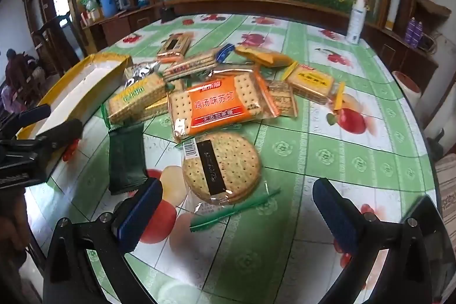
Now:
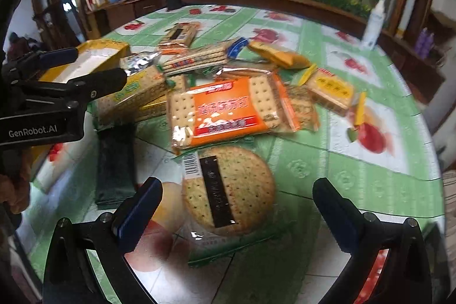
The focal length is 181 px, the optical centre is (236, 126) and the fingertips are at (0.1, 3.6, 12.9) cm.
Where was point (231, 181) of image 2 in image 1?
[223, 158]
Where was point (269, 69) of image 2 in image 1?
[253, 68]
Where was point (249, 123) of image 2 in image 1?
[236, 112]
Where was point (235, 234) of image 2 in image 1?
[228, 202]
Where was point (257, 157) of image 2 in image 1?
[244, 139]
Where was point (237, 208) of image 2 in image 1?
[228, 179]
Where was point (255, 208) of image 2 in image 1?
[243, 178]
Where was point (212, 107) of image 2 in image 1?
[205, 102]
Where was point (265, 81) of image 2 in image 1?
[247, 78]
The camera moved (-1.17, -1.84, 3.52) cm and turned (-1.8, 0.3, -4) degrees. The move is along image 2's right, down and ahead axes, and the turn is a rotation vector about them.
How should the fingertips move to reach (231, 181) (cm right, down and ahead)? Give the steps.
Match in image 1: (223, 158)
Lens distortion: small
Without the rotation = (223, 158) rotated by (1.8, -0.3, 4) degrees = (220, 151)
Disparity in y = 151 - 181 = -30 px
Pixels from centre = 151 - 126 = 25 px
Depth = (focal length · move down - pixels from centre · move ahead) / disparity = (181 · (-1.84) - 25 · 3.52) / (-30) = (-333.04 - 88) / (-30) = -421.04 / (-30) = 14.0 cm
Right of the camera = (x - centre x) · depth / focal length = (231 - 236) · 14.0 / 181 = -0.4 cm
Down from the camera = (y - centre y) · depth / focal length = (181 - 126) · 14.0 / 181 = 4.3 cm
From the fingertips = (right, down, depth) - fingertips = (-0.4, 4.3, 14.0) - (0.1, 3.6, 12.9) = (-0.5, 0.7, 1.1) cm
Is that point where the fingertips would close? maybe
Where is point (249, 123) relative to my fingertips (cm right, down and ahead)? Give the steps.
Match in image 1: (236, 112)
Lens distortion: small
Without the rotation = (236, 112) rotated by (1.8, -0.3, 4) degrees = (236, 106)
Disparity in y = 106 - 123 = -17 px
Pixels from centre = 106 - 126 = -20 px
Depth = (focal length · move down - pixels from centre · move ahead) / disparity = (181 · (-1.84) - (-20) · 3.52) / (-17) = (-333.04 - (-70.4)) / (-17) = -262.64 / (-17) = 15.4 cm
Right of the camera = (x - centre x) · depth / focal length = (249 - 236) · 15.4 / 181 = 1.1 cm
Down from the camera = (y - centre y) · depth / focal length = (123 - 126) · 15.4 / 181 = -0.3 cm
From the fingertips = (right, down, depth) - fingertips = (1.1, -0.3, 15.4) - (0.1, 3.6, 12.9) = (1.0, -3.9, 2.5) cm
Is that point where the fingertips would close? no
